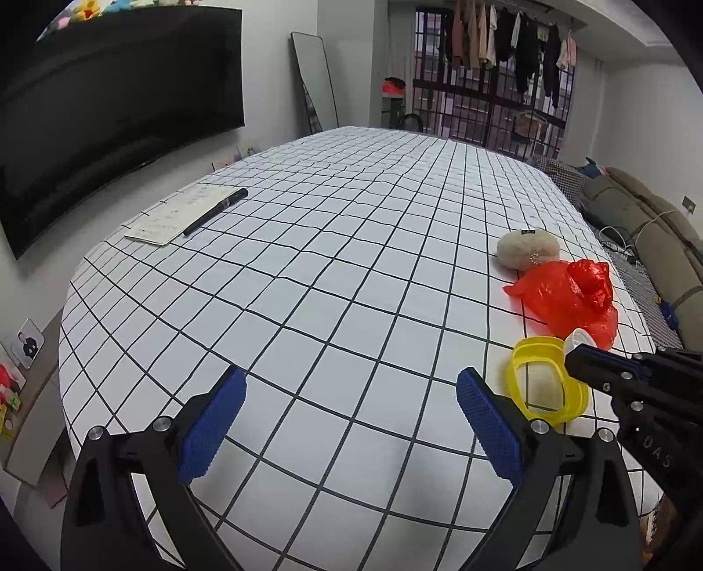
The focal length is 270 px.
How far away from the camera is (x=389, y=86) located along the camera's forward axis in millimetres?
2613

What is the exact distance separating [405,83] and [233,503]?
3937mm

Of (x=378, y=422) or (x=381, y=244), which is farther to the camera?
(x=381, y=244)

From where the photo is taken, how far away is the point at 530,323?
211 mm

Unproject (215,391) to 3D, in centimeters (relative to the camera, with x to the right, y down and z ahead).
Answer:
(-4.9, 3.5, 8.4)

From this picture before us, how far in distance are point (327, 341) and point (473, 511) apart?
155 millimetres

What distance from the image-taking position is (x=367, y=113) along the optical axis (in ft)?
6.541

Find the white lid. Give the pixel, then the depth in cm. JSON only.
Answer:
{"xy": [579, 339], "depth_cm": 12.7}

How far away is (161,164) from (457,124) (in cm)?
370.6

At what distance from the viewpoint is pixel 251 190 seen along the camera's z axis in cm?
41.3

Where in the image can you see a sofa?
[650,229]

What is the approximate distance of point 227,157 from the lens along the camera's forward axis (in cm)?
138.5

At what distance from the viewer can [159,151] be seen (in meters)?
0.885

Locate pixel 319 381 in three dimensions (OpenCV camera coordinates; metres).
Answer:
(-0.021, 0.058, 0.171)

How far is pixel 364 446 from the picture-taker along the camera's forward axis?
0.139 m

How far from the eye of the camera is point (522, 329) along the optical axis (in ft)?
0.677

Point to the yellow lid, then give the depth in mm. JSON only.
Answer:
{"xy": [547, 384], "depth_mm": 164}

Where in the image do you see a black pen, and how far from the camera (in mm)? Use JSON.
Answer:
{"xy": [215, 211], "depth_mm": 346}

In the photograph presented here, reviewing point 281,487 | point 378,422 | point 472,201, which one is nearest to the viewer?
point 281,487

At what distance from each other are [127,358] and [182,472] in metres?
0.184

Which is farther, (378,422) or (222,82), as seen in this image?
(222,82)
